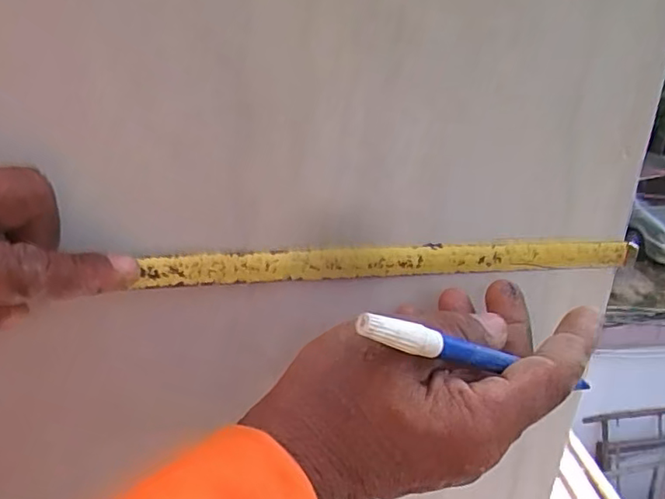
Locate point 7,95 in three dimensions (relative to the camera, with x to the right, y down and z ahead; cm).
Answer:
(-14.8, -7.0, 26.4)

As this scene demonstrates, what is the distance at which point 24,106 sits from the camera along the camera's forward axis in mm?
266

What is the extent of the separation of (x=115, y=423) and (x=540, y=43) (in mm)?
297

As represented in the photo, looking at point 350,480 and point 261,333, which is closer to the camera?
point 350,480

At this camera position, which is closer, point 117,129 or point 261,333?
point 117,129

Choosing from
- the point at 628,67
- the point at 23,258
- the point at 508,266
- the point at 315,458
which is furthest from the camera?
the point at 508,266

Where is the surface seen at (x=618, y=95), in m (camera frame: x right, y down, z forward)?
(0.138, -0.074, 0.280)

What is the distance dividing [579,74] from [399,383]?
6.86 inches

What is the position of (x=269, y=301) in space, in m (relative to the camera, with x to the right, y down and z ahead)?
(-0.033, 0.027, 0.298)

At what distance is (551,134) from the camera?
292 millimetres

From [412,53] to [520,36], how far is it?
0.173 ft

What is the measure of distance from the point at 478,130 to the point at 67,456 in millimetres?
283

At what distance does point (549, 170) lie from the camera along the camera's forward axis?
0.988ft

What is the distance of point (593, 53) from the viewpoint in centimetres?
27.3

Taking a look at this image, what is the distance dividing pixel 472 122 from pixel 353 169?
63 millimetres

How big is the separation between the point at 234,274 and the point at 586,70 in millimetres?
195

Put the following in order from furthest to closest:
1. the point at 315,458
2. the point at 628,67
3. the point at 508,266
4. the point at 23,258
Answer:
the point at 508,266 > the point at 628,67 > the point at 23,258 > the point at 315,458

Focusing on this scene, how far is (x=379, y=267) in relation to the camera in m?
0.30

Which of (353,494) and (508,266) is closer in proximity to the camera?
(353,494)

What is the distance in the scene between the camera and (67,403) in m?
0.32

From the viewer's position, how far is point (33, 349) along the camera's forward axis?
0.30 metres

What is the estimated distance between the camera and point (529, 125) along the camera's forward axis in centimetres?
28.9

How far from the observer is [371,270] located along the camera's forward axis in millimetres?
298
